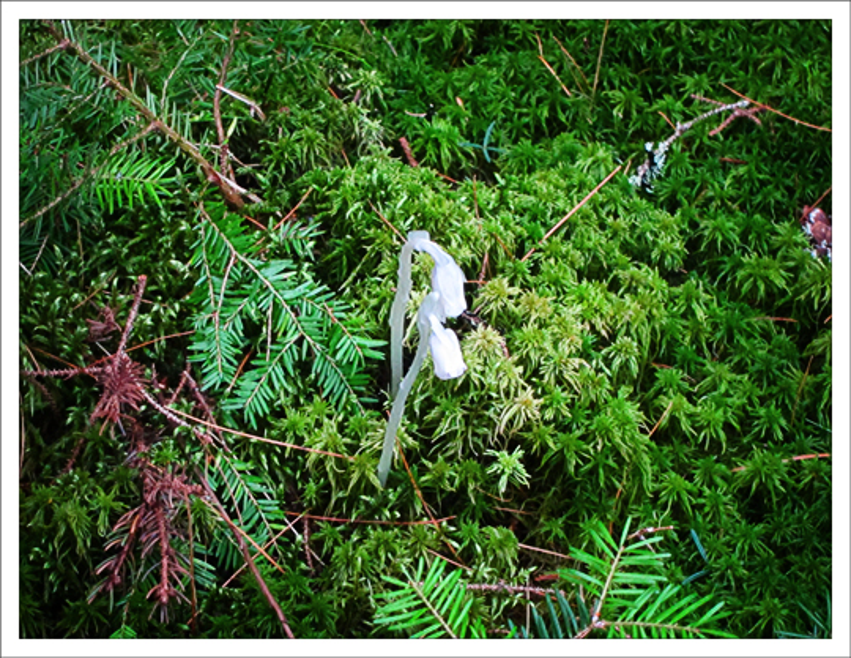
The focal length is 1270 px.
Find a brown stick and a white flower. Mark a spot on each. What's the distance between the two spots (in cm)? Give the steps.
Brown stick: pixel (155, 120), depth ≈ 69.0 cm
White flower: pixel (443, 275), depth ≈ 57.0 cm
Gap in the image plane ≈ 17.8 cm
Depth gap = 69.0 - 57.0 = 12.0 cm
Distance = √(gap in the image plane² + depth gap²) = √(17.8² + 12.0²) = 21.5 cm
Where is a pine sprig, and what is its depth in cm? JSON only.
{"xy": [276, 324], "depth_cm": 67.3}
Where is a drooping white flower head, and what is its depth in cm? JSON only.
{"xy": [440, 340], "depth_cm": 57.9}
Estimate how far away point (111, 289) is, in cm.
69.0
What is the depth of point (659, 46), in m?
0.796
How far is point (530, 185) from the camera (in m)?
0.744
